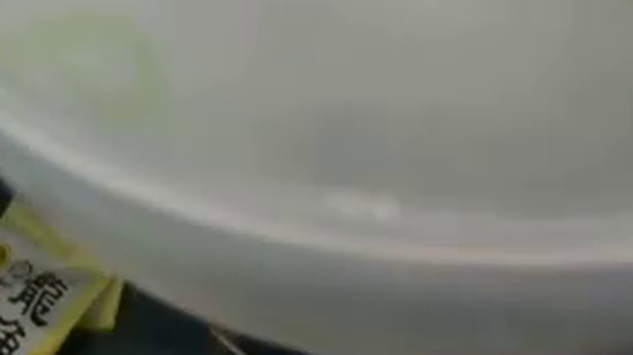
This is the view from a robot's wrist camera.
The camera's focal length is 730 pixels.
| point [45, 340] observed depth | 52cm |
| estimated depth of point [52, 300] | 54cm |
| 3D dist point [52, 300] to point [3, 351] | 5cm |
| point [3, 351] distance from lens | 53cm |
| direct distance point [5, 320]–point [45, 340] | 4cm |
